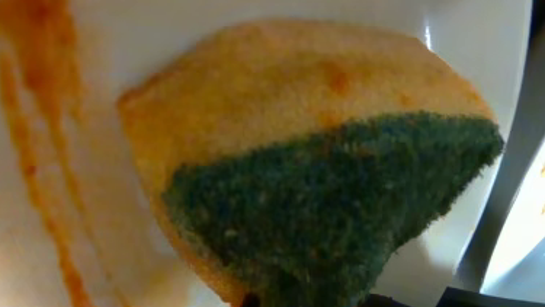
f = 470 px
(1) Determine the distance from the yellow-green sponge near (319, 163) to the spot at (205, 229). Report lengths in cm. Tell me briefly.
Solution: About 1.9 cm apart.
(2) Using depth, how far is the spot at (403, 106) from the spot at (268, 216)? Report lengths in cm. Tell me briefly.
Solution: roughly 2.6 cm
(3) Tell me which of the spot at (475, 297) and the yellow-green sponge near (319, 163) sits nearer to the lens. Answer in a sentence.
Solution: It's the yellow-green sponge near (319, 163).
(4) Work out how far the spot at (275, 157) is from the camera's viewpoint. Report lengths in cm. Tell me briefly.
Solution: Roughly 6.6 cm.
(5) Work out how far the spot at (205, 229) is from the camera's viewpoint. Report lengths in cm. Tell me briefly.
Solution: Somewhere near 6.8 cm.
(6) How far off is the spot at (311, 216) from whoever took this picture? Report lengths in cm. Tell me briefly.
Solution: About 6.8 cm from the camera.
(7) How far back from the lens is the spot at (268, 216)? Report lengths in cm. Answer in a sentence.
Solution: I'd say 6.7 cm.
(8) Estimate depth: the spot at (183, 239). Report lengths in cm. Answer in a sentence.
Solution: It's roughly 7.2 cm from the lens.
